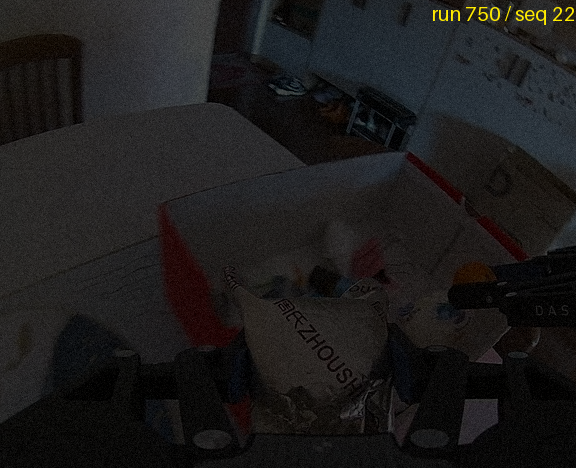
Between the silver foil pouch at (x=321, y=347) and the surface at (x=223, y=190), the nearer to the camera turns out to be the silver foil pouch at (x=321, y=347).
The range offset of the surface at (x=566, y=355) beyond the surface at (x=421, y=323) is 1009 mm.
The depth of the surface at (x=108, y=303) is 317 mm.
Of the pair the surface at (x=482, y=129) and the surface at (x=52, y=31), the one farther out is the surface at (x=482, y=129).
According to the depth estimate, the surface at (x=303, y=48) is 2395 mm from the camera.
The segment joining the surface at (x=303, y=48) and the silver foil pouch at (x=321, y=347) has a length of 2661 mm.
